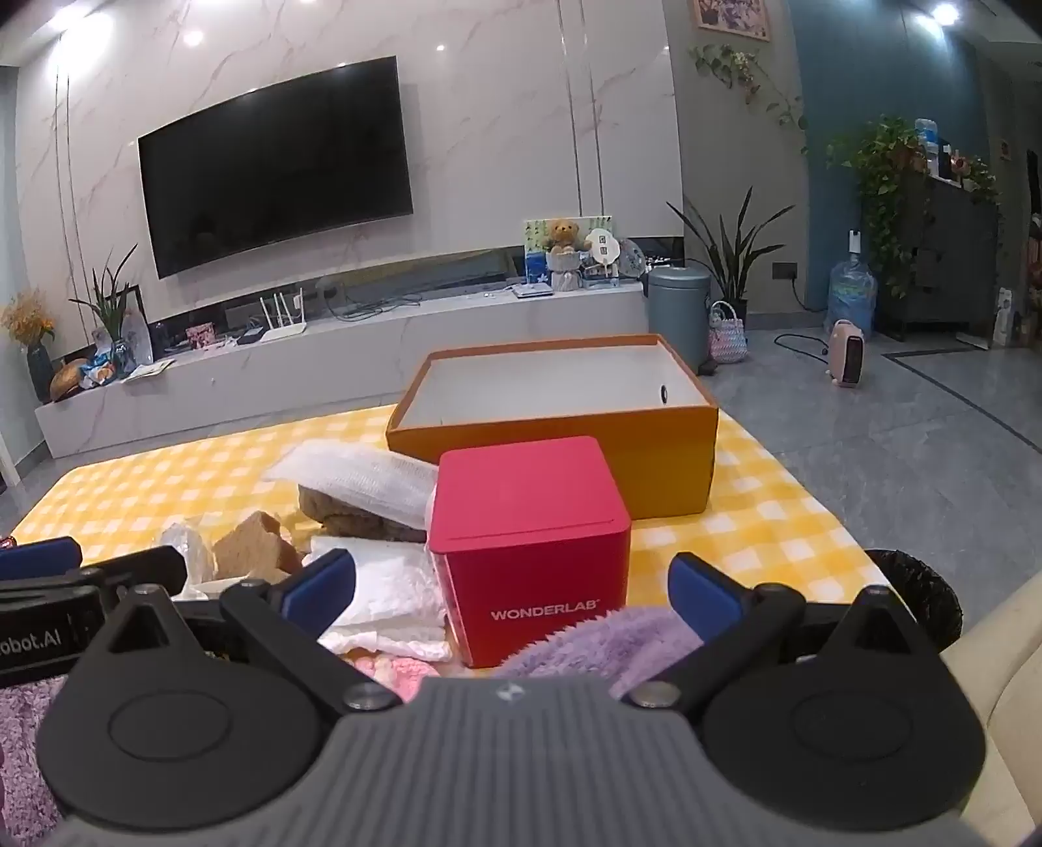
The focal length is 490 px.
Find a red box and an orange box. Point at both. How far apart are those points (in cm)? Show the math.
Red box: pixel (529, 524), depth ≈ 29.6 cm
Orange box: pixel (627, 392), depth ≈ 61.6 cm
Difference in the image plane ≈ 17.8 cm
Depth difference = 61.6 - 29.6 = 32.0 cm
Distance = √(difference in the image plane² + depth difference²) = √(17.8² + 32.0²) = 36.6 cm
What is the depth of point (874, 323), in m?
2.14
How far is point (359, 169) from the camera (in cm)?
164.2
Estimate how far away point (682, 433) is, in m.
0.42
